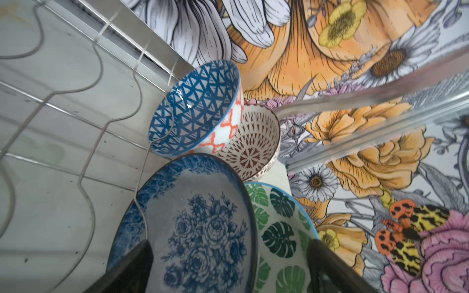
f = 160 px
Relative to the jaws, the side-to-side position of the blue floral bowl at (194,202) is 3 centimeters left.
For the fingertips to be even with the blue floral bowl at (194,202), the arm must advance 6 centimeters.
